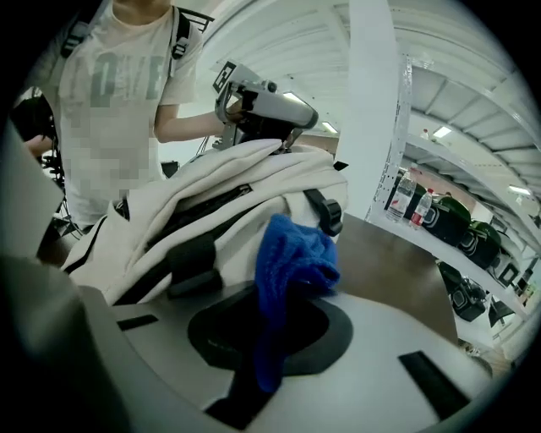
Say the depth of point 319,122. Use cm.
Estimated at 414.2 cm.

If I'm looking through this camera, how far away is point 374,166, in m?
I'd estimate 0.422 m.

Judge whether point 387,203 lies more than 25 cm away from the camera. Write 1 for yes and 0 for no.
1

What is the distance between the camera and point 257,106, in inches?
4.9 in or so.

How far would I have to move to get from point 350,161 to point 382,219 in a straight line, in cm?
The distance is about 34.5 cm.

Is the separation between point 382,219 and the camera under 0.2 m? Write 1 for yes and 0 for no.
0

